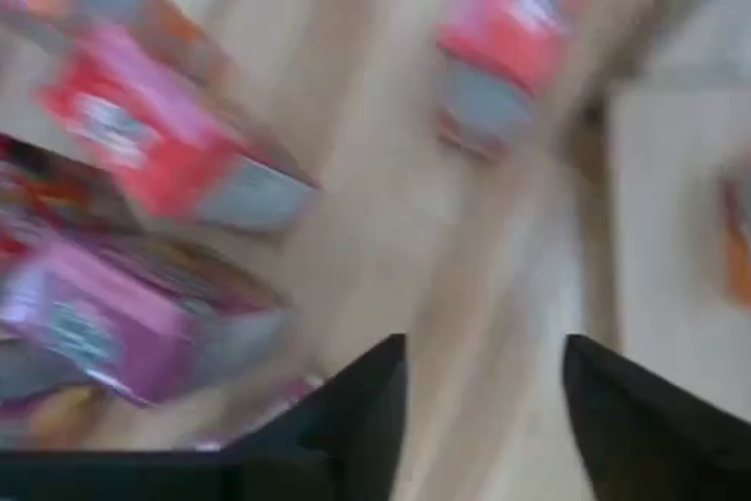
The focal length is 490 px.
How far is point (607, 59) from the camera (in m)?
0.302
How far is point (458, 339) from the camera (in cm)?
29.9
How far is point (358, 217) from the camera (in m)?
0.301
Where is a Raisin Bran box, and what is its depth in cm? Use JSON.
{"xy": [133, 303], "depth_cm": 18.1}
